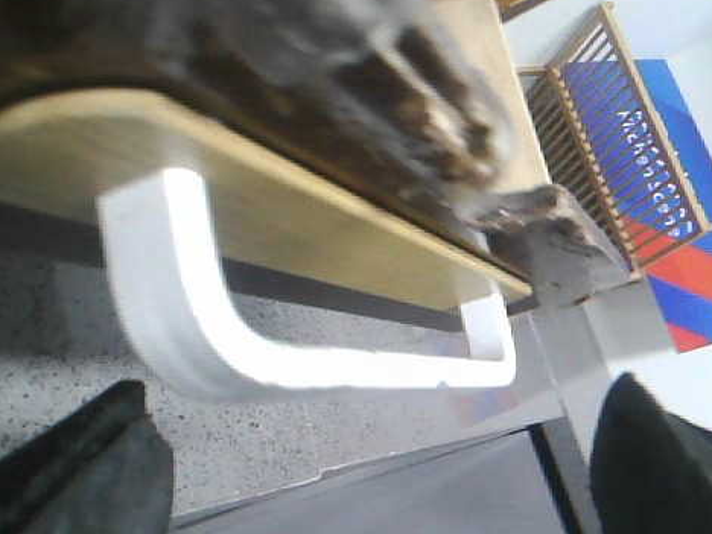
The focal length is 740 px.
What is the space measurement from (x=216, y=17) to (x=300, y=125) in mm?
28

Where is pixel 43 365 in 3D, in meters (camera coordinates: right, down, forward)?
(-0.109, 0.035, 0.267)

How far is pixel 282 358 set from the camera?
0.113 metres

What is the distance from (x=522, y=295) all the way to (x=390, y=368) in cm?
11.5

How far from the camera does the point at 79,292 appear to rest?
295mm

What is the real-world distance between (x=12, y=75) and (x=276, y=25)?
2.8cm

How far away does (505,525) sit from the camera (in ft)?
1.990

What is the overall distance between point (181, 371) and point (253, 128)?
34 millimetres

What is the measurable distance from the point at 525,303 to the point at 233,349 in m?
0.198

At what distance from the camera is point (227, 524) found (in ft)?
1.046

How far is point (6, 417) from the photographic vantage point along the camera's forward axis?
248 mm

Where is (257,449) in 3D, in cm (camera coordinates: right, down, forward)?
(-4.6, 8.7, 35.7)

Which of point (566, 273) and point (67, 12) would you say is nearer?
point (67, 12)

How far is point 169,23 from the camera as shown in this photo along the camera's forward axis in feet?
0.256

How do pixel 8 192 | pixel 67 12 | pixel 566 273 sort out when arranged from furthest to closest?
pixel 566 273
pixel 8 192
pixel 67 12

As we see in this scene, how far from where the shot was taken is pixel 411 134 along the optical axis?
0.381ft

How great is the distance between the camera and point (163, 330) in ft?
0.326

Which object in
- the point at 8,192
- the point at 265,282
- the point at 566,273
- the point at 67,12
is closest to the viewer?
the point at 67,12

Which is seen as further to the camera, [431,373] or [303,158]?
[431,373]

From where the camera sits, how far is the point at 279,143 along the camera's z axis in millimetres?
108

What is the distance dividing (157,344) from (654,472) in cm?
6.6

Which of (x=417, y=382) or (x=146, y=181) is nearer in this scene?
(x=146, y=181)

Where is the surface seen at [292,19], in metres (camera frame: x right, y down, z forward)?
(-0.007, -0.027, 0.081)
